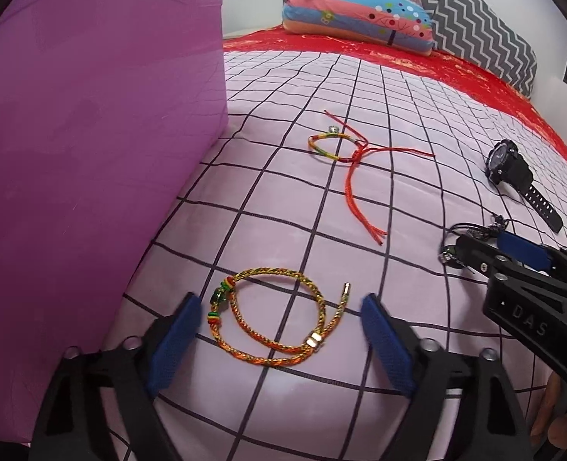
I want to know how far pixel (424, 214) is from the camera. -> 14.8 centimeters
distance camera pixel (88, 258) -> 8.1 centimeters
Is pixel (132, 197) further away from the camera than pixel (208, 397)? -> Yes
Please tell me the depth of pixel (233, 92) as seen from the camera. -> 26.8 centimeters
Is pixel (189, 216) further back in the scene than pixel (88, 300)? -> Yes
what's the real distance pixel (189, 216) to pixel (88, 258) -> 7.4 centimeters
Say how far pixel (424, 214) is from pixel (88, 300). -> 21.1 centimeters
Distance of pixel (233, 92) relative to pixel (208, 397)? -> 31.6 centimeters
